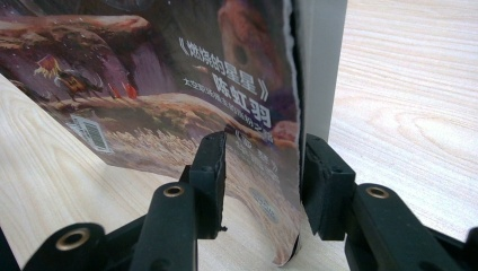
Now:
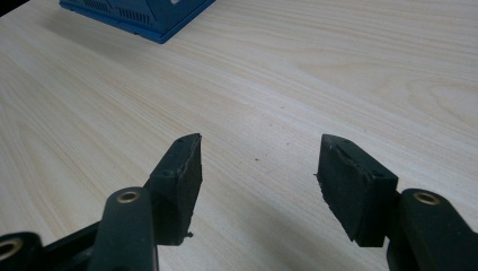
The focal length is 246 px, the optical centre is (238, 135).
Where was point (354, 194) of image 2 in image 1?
on the gripper
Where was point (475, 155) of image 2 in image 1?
[451, 177]
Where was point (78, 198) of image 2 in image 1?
[113, 214]
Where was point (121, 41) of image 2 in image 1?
hidden
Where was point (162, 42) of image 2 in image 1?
hidden
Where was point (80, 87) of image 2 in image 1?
hidden
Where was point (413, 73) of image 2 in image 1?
[400, 107]
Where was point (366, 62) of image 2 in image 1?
[361, 96]
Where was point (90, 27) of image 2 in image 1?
hidden
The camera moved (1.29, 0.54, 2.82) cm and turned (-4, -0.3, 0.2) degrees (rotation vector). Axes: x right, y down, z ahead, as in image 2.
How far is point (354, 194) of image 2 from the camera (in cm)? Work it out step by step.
Match in image 1: it moves with the camera, so can't triangulate
Depth ≈ 7.4 cm
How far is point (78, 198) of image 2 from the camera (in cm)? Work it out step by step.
Match in image 1: (113, 214)
Lens distortion: small
With the camera's turn undone = (113, 214) rotated by (4, 0.3, -0.2) degrees = (117, 196)
Parallax in x = 117 − 78 = 39 px
Pixels from centre = 117 − 238 = -121 px
Depth = (focal length × move right − pixels from centre × move ahead) ÷ parallax = (246 × 1.29 − (-121) × 2.82) ÷ 39 = (317.34 − (-341.22)) ÷ 39 = 658.56 ÷ 39 = 16.9 cm
